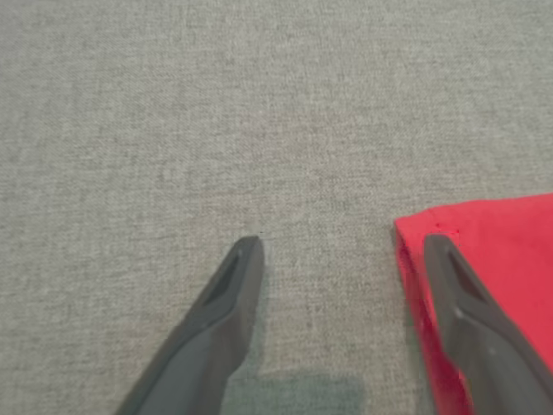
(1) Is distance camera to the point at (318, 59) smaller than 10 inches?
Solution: yes
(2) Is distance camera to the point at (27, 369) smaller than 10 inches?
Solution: yes
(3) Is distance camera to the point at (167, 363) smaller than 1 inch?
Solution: no
